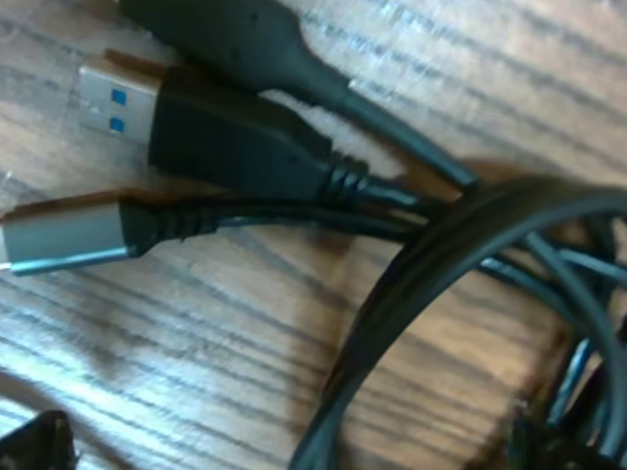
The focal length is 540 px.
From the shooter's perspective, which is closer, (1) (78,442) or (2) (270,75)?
(2) (270,75)

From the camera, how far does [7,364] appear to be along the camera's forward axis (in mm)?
104

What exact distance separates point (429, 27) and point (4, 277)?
0.090m

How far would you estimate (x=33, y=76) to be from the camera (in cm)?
8.9

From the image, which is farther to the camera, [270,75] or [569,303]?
[569,303]

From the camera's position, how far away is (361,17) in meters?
0.094

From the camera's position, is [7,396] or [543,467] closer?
[543,467]

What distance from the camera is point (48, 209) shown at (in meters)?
0.093

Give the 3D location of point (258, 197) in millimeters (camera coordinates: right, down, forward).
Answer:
(-10, -7, 96)

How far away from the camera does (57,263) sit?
0.091 metres

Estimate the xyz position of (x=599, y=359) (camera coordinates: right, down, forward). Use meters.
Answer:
(0.066, 0.029, 0.124)

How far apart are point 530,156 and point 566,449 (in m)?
0.055

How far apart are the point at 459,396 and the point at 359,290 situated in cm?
3.7

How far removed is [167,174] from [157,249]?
0.015 m

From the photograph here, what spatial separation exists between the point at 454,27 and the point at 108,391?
98 mm

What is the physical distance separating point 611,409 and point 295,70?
98mm

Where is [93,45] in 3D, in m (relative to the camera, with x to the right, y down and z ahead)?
(-0.037, -0.031, 0.089)

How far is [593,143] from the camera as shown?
109mm

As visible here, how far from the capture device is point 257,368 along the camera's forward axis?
0.113m

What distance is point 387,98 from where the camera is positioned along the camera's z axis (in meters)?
0.099

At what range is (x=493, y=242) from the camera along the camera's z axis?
88 mm
